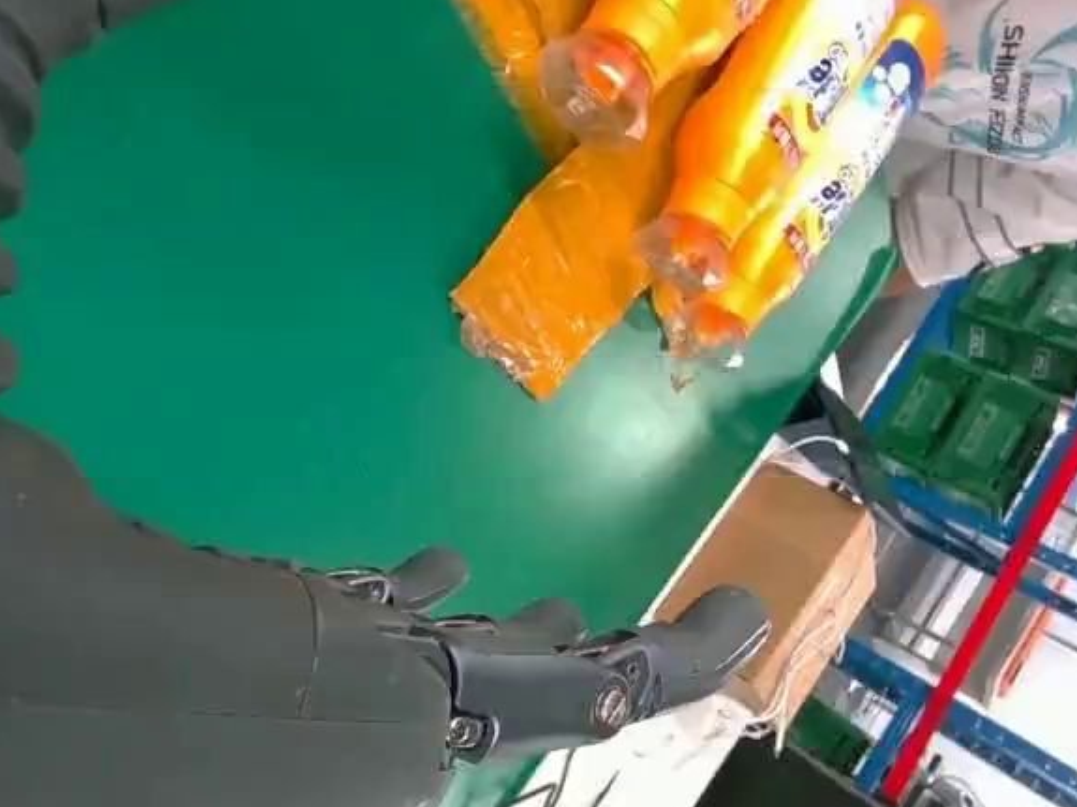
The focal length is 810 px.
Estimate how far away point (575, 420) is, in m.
0.576
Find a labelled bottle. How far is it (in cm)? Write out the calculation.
Position in the image: (712, 319)
Endpoints: (679, 356), (941, 41)
Apparent size = √((941 − 679)² + (356 − 41)²) = 410 px
Actual size ≈ 28.7 cm
Depth = focal length × actual size ÷ apparent size = 810 × 28.7 ÷ 410 = 56.7 cm
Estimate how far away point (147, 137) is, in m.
0.295
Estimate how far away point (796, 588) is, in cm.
77.9
